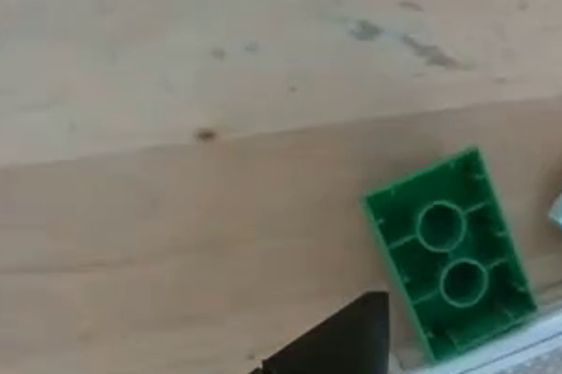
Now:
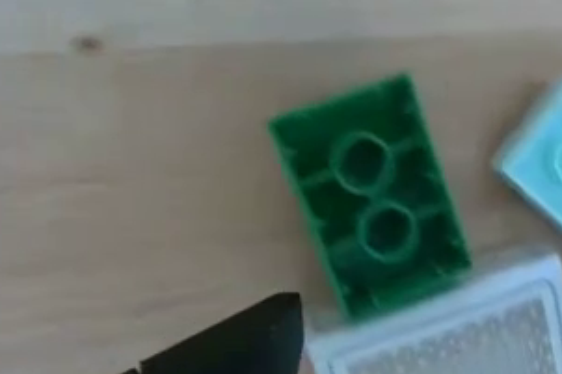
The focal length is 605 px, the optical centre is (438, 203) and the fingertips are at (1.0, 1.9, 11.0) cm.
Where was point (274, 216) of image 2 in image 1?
[362, 271]
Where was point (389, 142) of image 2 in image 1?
[462, 206]
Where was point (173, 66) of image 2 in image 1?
[276, 148]
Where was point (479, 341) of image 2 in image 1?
[545, 372]
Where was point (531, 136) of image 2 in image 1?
out of view
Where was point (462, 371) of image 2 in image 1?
out of view
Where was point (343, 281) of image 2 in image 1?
[426, 326]
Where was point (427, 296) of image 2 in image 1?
[498, 336]
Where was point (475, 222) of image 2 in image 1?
[535, 265]
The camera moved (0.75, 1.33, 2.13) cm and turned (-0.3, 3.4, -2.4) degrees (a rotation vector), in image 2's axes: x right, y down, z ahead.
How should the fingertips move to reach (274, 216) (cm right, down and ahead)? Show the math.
In image 1: (362, 271)
Lens distortion: small
Corrected for the turn = (362, 271) rotated by (0.3, -3.4, 2.4) degrees = (323, 264)
Disparity in x = 323 − 274 = 49 px
Pixels from centre = 323 − 438 = -115 px
Depth = (focal length × move right − pixels from centre × move ahead) ÷ disparity = (605 × 0.75 − (-115) × 2.13) ÷ 49 = (453.75 − (-244.95)) ÷ 49 = 698.7 ÷ 49 = 14.3 cm
Right of the camera = (x − centre x) × depth ÷ focal length = (274 − 438) × 14.3 ÷ 605 = -3.9 cm
Down from the camera = (y − centre y) × depth ÷ focal length = (216 − 203) × 14.3 ÷ 605 = 0.3 cm
Offset = (right, down, depth) − fingertips = (-3.9, 0.3, 14.3) − (1.0, 1.9, 11.0) = (-4.9, -1.6, 3.3) cm
Would the fingertips close on that exact spot? no
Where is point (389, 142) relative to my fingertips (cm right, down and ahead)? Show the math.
In image 1: (462, 206)
Lens distortion: small
Corrected for the turn = (462, 206) rotated by (0.3, -3.4, 2.4) degrees = (426, 203)
Disparity in y = 203 − 142 = 61 px
Pixels from centre = 203 − 203 = 0 px
Depth = (focal length × move down − pixels from centre × move ahead) ÷ disparity = (605 × 1.33 − 0 × 2.13) ÷ 61 = (804.65 − 0) ÷ 61 = 804.65 ÷ 61 = 13.2 cm
Right of the camera = (x − centre x) × depth ÷ focal length = (389 − 438) × 13.2 ÷ 605 = -1.1 cm
Down from the camera = (y − centre y) × depth ÷ focal length = (142 − 203) × 13.2 ÷ 605 = -1.3 cm
Offset = (right, down, depth) − fingertips = (-1.1, -1.3, 13.2) − (1.0, 1.9, 11.0) = (-2.1, -3.2, 2.2) cm
Would the fingertips close on that exact spot? no
